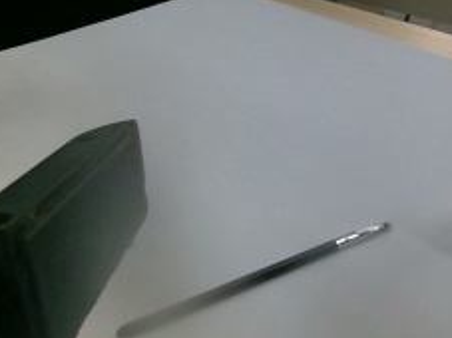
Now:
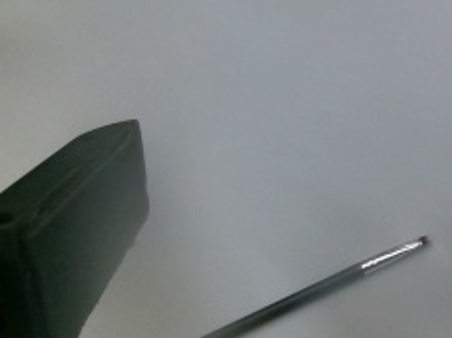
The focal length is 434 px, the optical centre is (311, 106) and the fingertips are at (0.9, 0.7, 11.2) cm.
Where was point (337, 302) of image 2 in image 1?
[316, 269]
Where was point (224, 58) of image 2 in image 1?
[220, 102]
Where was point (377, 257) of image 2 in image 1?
[348, 235]
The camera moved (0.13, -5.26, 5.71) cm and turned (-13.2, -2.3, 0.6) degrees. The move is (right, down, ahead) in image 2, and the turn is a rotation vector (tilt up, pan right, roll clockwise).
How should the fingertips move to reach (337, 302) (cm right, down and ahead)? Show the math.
Match in image 1: (316, 269)
Lens distortion: small
Corrected for the turn = (316, 269) rotated by (13.2, 2.3, -0.6) degrees = (334, 162)
Shift in y = 162 − 302 = -140 px
Pixels from centre = 162 − 106 = 56 px
Depth = (focal length × move down − pixels from centre × move ahead) / shift = (434 × (-5.26) − 56 × 5.71) / (-140) = (-2282.84 − 319.76) / (-140) = -2602.6 / (-140) = 18.6 cm
Right of the camera = (x − centre x) × depth / focal length = (337 − 311) × 18.6 / 434 = 1.1 cm
Down from the camera = (y − centre y) × depth / focal length = (302 − 106) × 18.6 / 434 = 8.4 cm
Offset = (right, down, depth) − fingertips = (1.1, 8.4, 18.6) − (0.9, 0.7, 11.2) = (0.2, 7.7, 7.4) cm
If I closed now, would that point be between the fingertips? no
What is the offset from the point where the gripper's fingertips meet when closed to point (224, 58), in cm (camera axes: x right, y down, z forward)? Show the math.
Match in image 1: (220, 102)
Lens distortion: small
Corrected for the turn = (220, 102) rotated by (13.2, 2.3, -0.6) degrees = (235, 1)
Shift in y = 1 − 58 = -57 px
Pixels from centre = 1 − 106 = -105 px
Depth = (focal length × move down − pixels from centre × move ahead) / shift = (434 × (-5.26) − (-105) × 5.71) / (-57) = (-2282.84 − (-599.55)) / (-57) = -1683.29 / (-57) = 29.5 cm
Right of the camera = (x − centre x) × depth / focal length = (224 − 311) × 29.5 / 434 = -5.9 cm
Down from the camera = (y − centre y) × depth / focal length = (58 − 106) × 29.5 / 434 = -3.3 cm
Offset = (right, down, depth) − fingertips = (-5.9, -3.3, 29.5) − (0.9, 0.7, 11.2) = (-6.8, -4.0, 18.3) cm
If I closed now, would that point be between the fingertips? no
